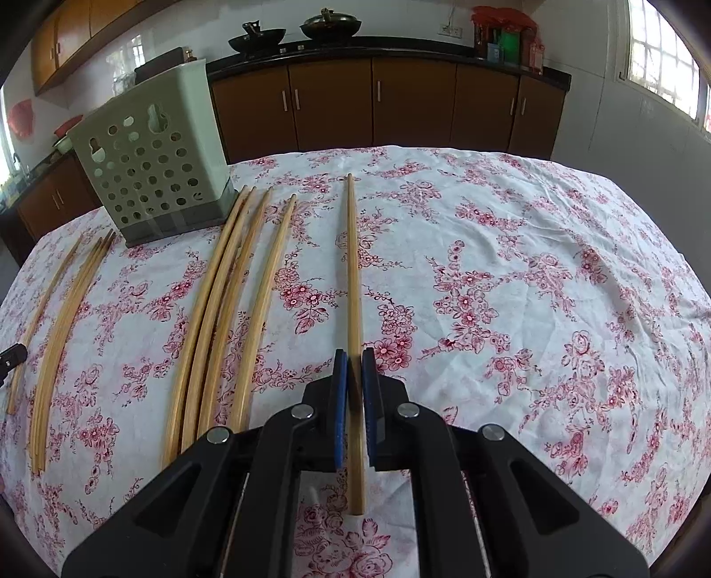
**Question:** Please compare point <136, 409> and point <151, 348> and say which is nearer to the camera.
**Answer:** point <136, 409>

**Question:** Is distance camera to point <525, 190> smaller than 20 cm?
**Answer:** no

**Question:** Point <382, 84> is how far from the camera, in centimeters?
**Answer:** roughly 100.8 cm

**Question:** Tell me the distance from the camera to point <471, 181>. Give it in centimeters.
**Answer:** roughly 25.8 cm

